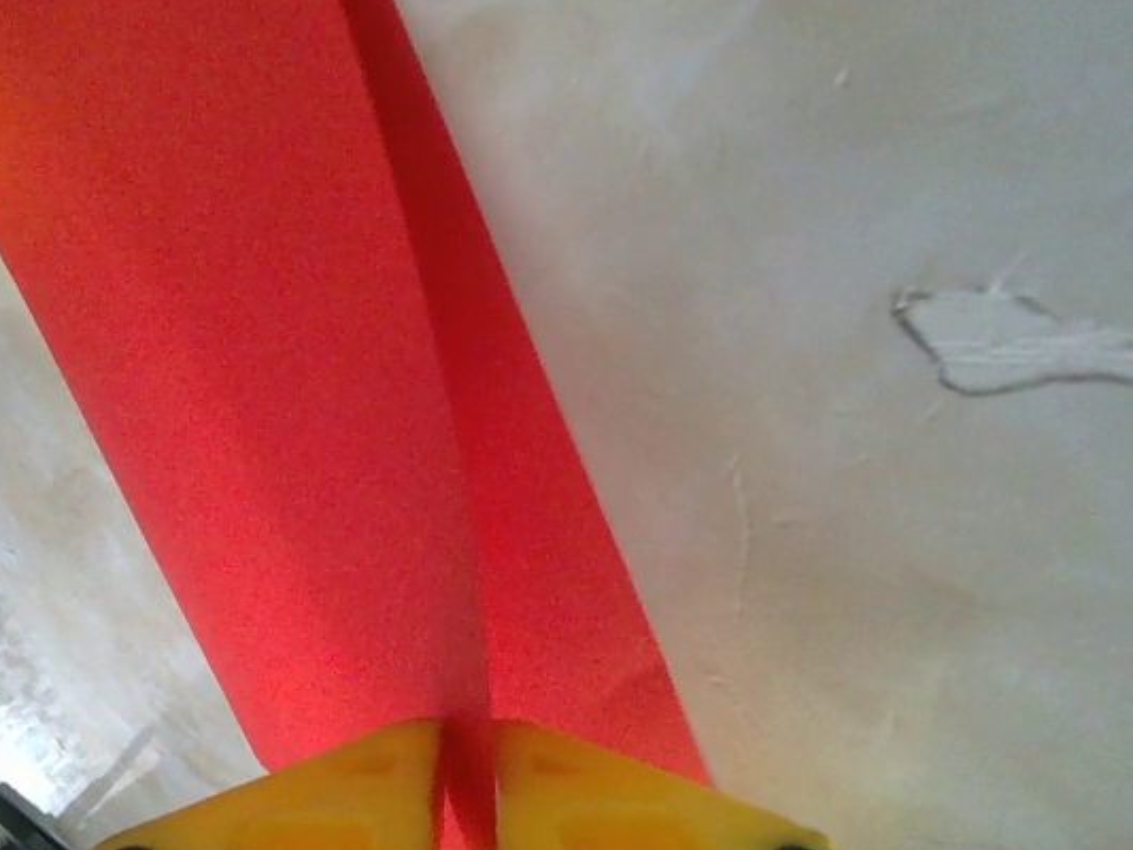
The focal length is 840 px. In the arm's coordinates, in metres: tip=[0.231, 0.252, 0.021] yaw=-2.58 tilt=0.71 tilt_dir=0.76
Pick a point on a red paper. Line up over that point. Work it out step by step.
Red paper: pixel (194, 128)
Where the gripper would land: (516, 710)
Offset right in the picture ≈ -0.048 m
Offset up in the picture ≈ 0.060 m
Picture right, in the arm's axes = (cos(yaw), sin(yaw)) = (cos(-2.58), sin(-2.58)) = (-0.846, -0.533)
Picture up, in the arm's axes = (-sin(yaw), cos(yaw)) = (0.533, -0.846)
Move = offset right × picture right + offset up × picture up = -0.048 × (-0.846, -0.533) + 0.060 × (0.533, -0.846) = (0.073, -0.025) m
Target = tip + move = (0.231, 0.252) + (0.073, -0.025) = (0.304, 0.227) m
Length of the move = √(0.073² + (-0.025)²) = 0.077 m
Already lined up (within 0.02 m)? 0.077 ≥ 0.02, so no
